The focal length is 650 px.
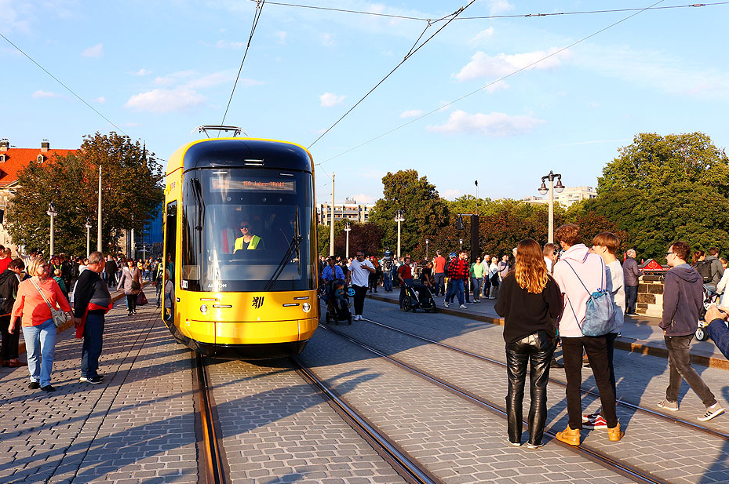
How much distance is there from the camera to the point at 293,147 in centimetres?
961

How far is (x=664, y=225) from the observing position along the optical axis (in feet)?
171

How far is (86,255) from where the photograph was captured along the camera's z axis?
143 feet

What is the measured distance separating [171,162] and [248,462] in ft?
20.8

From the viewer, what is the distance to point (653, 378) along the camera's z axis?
8983mm

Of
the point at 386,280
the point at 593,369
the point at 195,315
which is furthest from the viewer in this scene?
the point at 386,280

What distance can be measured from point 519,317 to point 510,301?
160 mm

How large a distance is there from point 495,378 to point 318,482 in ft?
15.4

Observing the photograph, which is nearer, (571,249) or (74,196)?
(571,249)

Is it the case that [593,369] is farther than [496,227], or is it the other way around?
[496,227]

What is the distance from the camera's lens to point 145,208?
149 ft

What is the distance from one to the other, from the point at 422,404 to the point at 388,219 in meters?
71.1

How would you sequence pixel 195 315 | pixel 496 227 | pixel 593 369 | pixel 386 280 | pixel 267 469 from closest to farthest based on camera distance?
pixel 267 469 < pixel 593 369 < pixel 195 315 < pixel 386 280 < pixel 496 227

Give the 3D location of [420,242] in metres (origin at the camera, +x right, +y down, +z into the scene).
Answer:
(6.24, 0.00, 72.07)

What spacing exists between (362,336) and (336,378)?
4912 mm

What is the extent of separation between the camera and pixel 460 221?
30.0m

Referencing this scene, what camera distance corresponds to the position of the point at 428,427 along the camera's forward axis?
6.23 metres

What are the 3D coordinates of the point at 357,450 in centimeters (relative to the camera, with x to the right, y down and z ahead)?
(-6, 176, 548)

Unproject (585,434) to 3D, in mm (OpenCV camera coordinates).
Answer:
(2091, 1824, 6185)

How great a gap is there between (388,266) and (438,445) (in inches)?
1039

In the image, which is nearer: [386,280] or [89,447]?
[89,447]

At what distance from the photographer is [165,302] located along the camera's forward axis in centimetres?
1050

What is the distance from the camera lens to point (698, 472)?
194 inches
